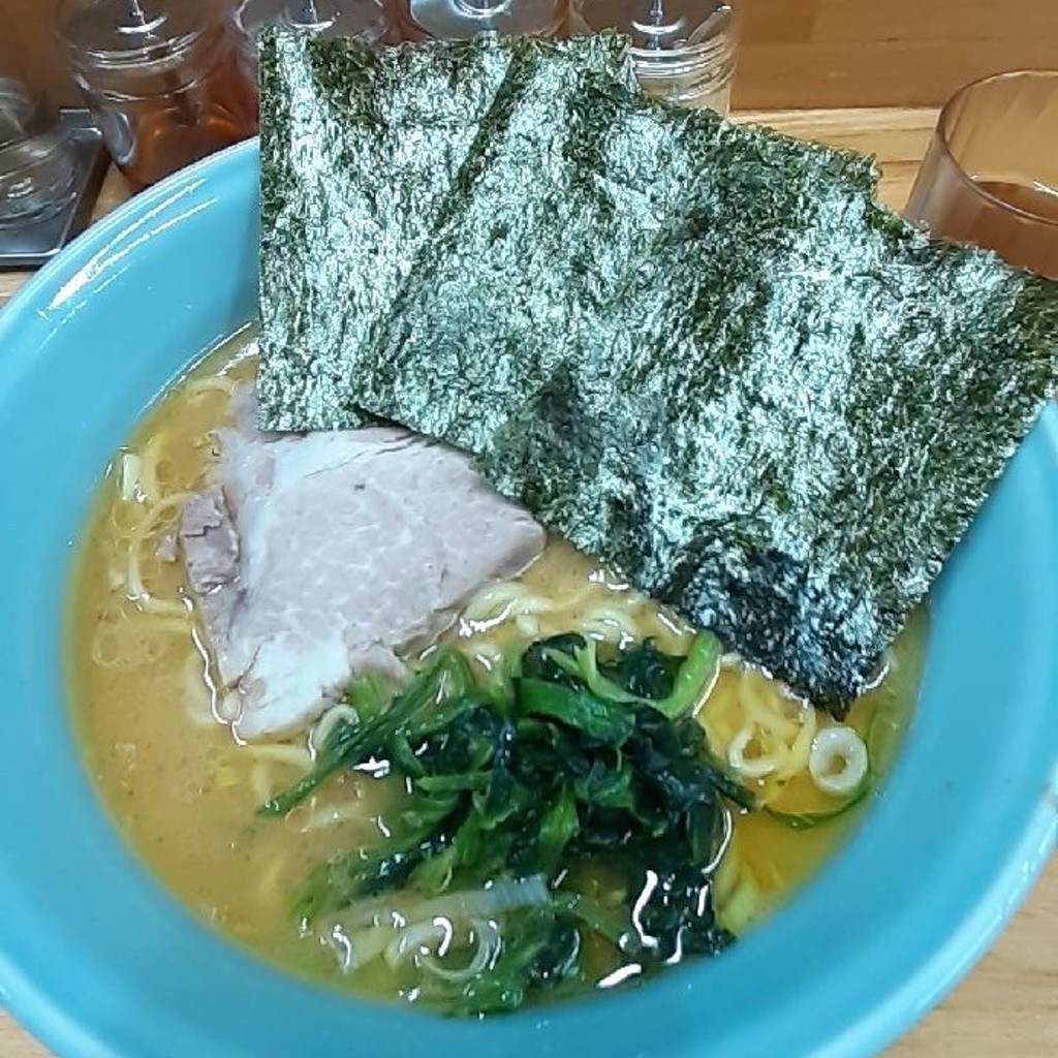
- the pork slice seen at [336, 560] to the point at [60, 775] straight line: 0.067m
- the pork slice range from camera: 0.357m
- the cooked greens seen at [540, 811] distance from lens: 0.323m
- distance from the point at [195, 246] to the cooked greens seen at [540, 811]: 0.139m
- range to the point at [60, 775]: 0.333m
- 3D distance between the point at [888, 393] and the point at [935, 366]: 0.010m
